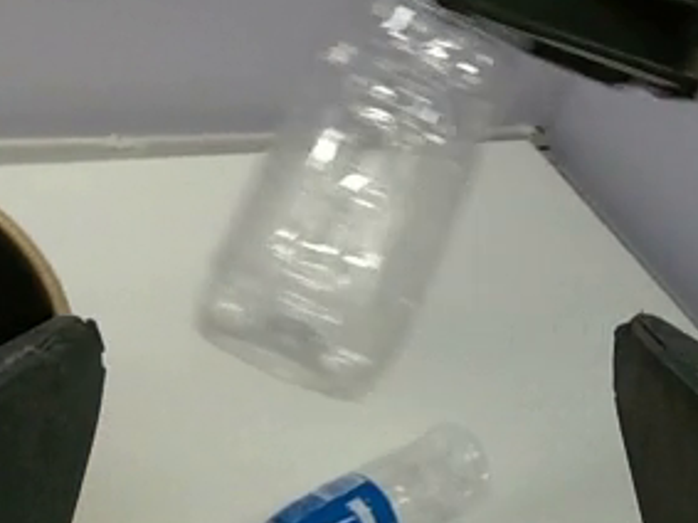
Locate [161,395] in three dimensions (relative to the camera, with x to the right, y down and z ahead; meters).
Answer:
(-0.129, 0.092, 0.683)

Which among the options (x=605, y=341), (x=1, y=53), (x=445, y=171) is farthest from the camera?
(x=605, y=341)

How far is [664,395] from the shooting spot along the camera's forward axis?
120 millimetres

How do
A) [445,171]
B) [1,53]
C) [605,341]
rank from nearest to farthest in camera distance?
1. [445,171]
2. [1,53]
3. [605,341]

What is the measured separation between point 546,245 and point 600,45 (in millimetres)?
709

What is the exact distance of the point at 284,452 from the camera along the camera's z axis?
0.685 meters

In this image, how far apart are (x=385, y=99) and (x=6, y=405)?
19.0cm

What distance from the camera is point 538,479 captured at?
0.744 metres

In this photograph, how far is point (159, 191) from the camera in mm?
839

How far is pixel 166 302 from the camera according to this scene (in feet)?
2.453

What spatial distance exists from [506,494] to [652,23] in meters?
0.507

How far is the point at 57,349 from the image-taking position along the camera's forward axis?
13.4 centimetres

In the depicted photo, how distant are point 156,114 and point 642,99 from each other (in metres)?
0.541

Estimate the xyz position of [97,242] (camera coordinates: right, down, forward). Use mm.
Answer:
(-197, -15, 769)

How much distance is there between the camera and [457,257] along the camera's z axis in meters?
0.913

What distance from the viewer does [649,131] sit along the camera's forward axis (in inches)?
41.93

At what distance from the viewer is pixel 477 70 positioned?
290 millimetres

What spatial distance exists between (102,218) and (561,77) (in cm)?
61.0

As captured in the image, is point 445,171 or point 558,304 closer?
point 445,171

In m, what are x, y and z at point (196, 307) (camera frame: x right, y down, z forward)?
(-0.117, 0.034, 0.754)

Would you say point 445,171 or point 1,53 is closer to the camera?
point 445,171

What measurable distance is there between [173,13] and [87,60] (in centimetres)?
8.2
